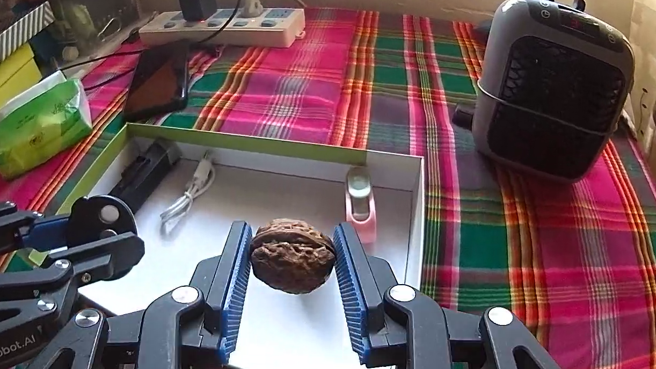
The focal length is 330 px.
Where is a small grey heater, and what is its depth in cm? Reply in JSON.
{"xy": [558, 72], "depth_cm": 15.6}
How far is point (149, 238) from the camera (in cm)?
21.8
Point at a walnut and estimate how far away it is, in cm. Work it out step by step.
Position in the image: (292, 257)
Opposite edges: (251, 242), (331, 269)
Span in the image = sqrt((331 - 251)**2 + (269 - 242)**2) = 84 px
Physical span ~ 2.9 cm
Depth = focal length * physical span / span in the image = 330 * 2.9 / 84 = 11.4 cm
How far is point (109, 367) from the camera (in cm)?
6.1
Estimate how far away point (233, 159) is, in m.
0.252
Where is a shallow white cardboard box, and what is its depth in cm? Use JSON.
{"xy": [292, 337], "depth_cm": 16.2}
